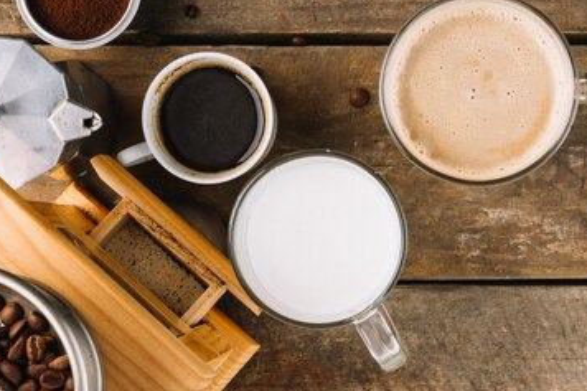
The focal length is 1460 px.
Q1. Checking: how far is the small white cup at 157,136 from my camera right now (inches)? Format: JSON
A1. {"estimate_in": 28.5}

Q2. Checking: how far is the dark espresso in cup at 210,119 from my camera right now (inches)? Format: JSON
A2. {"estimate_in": 28.6}

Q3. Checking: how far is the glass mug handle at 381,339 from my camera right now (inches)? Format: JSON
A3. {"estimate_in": 27.8}

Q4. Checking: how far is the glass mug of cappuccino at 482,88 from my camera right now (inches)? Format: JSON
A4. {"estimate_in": 28.2}

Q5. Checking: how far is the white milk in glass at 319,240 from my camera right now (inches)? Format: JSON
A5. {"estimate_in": 28.0}

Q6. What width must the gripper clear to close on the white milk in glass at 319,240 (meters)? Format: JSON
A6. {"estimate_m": 0.084}

